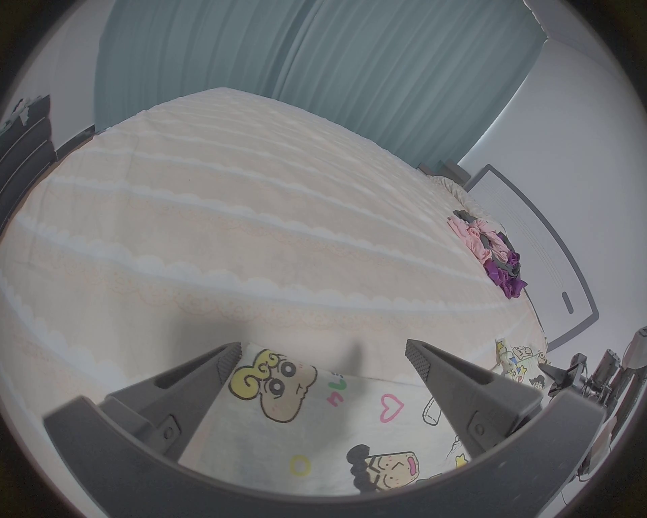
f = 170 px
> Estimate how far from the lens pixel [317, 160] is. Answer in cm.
approximately 32 centimeters
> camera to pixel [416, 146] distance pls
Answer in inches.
approximately 50 inches
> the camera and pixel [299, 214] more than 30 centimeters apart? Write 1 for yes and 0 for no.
0
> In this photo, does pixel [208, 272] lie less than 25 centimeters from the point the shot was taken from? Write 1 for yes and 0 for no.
1
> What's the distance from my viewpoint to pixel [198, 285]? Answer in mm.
approximately 104 millimeters
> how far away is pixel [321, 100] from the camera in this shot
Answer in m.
approximately 0.93 meters
